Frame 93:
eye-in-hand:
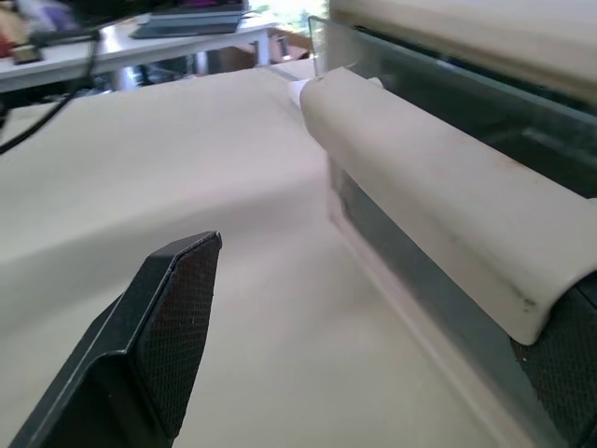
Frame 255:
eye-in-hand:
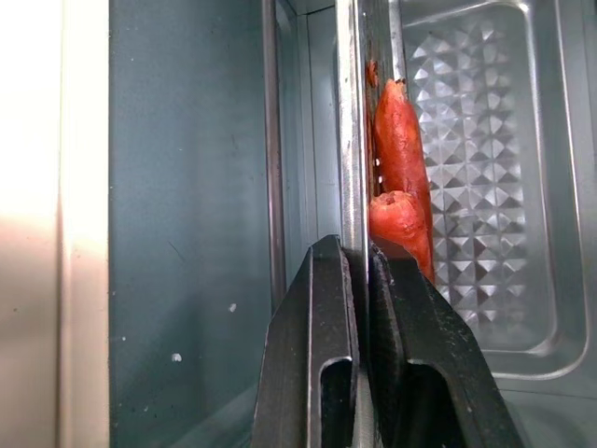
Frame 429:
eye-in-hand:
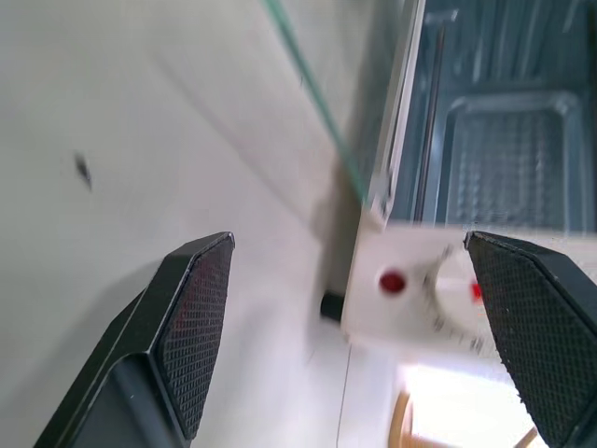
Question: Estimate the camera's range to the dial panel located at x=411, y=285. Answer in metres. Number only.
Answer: 0.178

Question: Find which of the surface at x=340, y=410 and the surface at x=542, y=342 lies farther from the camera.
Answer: surface at x=340, y=410

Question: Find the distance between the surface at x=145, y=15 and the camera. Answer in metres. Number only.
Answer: 0.105

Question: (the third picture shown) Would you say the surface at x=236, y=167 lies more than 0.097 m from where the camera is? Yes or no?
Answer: yes

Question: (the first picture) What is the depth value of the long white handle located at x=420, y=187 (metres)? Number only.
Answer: 0.105

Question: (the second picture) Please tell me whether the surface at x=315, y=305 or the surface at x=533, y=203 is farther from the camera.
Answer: surface at x=533, y=203

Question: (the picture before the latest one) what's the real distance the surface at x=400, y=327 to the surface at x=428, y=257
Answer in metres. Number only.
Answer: 0.041

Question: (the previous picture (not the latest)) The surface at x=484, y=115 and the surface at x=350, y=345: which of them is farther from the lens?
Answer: surface at x=484, y=115

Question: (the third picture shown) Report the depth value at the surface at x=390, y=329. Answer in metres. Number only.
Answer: 0.177

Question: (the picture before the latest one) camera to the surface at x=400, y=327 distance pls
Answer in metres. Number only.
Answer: 0.062

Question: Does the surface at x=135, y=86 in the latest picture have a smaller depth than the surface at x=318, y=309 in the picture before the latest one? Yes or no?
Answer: no

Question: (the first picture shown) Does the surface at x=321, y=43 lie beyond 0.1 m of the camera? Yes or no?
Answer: yes

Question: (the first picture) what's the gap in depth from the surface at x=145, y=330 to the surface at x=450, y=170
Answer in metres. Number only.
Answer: 0.043

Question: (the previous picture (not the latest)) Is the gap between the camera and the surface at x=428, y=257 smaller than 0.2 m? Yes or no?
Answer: yes

